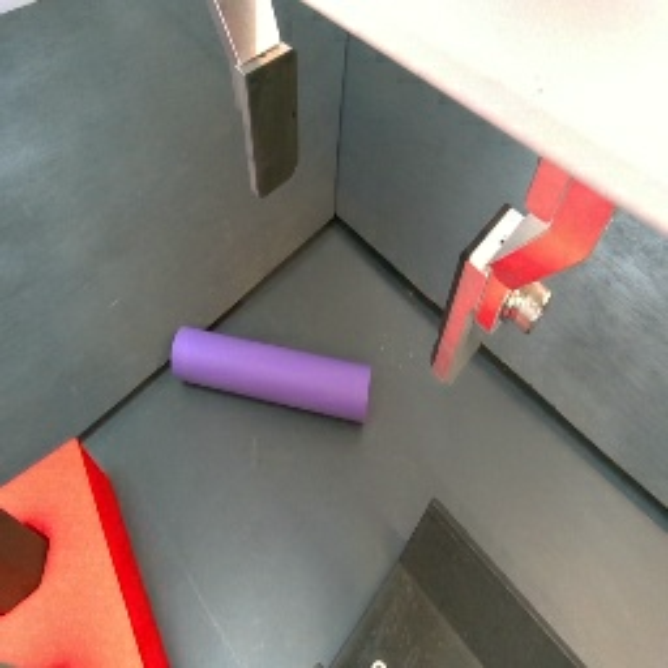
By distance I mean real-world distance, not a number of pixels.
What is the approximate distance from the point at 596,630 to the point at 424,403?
0.494 feet

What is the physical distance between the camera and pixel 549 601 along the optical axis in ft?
0.84

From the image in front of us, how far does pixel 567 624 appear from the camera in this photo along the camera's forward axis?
0.25 metres

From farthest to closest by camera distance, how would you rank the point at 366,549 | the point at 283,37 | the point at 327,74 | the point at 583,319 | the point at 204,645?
1. the point at 327,74
2. the point at 283,37
3. the point at 583,319
4. the point at 366,549
5. the point at 204,645

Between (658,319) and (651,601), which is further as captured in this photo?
(658,319)

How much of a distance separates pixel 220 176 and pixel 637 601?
1.237 feet

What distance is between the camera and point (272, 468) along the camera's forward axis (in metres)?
0.30

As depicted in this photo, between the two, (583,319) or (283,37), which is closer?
(583,319)

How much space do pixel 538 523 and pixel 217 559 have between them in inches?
8.63

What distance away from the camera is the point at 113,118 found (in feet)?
0.99

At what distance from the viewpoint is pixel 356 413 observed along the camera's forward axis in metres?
0.29

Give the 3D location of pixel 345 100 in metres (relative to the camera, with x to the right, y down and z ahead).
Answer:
(0.019, -0.175, 0.402)

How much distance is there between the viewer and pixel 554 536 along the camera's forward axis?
0.28 meters

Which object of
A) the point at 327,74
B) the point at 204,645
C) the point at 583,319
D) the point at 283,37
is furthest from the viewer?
the point at 327,74

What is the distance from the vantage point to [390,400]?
12.75 inches

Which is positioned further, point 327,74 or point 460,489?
point 327,74

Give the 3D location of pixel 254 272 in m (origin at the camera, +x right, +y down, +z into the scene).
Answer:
(-0.064, -0.043, 0.366)

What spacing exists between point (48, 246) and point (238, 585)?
0.720 feet

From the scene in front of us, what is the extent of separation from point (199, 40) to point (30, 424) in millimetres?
255

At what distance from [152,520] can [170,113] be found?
0.761 ft

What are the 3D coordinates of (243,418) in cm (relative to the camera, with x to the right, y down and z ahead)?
(-6.3, 4.7, 31.5)

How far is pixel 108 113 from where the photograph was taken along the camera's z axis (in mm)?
300

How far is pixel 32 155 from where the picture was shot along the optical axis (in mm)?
278
